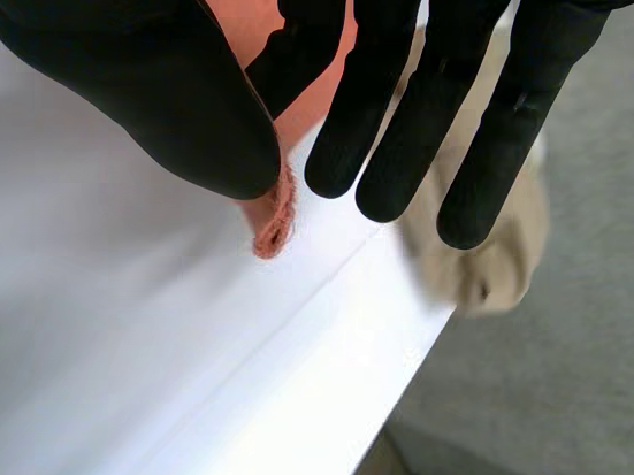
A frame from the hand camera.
Out of the desk located at (111, 342) and point (494, 441), which is closer in?
desk located at (111, 342)

How much distance separates the camera from point (612, 456) (centimeters)?
95.4

So is point (519, 467) further from the camera than 52 cm, would you say?
yes

Would you say point (74, 398) or point (588, 343) is farther from the camera?
point (588, 343)

Say whether point (50, 316) is located less than 30 cm from the camera that shot this.
yes

From this vantage point, how far off is point (132, 265) (centimeters)?
22.1

